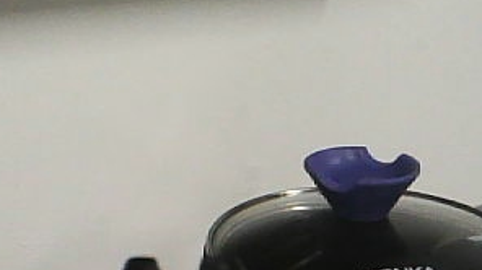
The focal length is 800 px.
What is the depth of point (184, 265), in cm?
69.1
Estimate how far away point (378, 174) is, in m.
0.433
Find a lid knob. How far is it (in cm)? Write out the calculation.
Pixel: (362, 187)
Edges: (316, 183), (409, 183)
Apparent size = 409 − 316 = 93 px
Actual size ≈ 4.7 cm
Depth = focal length × actual size / apparent size = 800 × 4.7 / 93 = 40.4 cm
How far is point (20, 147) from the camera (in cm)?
59.3
